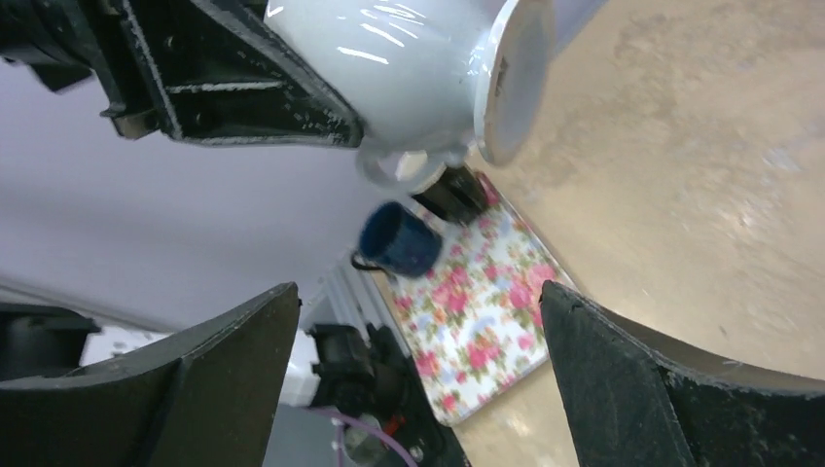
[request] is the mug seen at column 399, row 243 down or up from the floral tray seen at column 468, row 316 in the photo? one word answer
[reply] up
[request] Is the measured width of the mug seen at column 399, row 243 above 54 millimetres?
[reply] Yes.
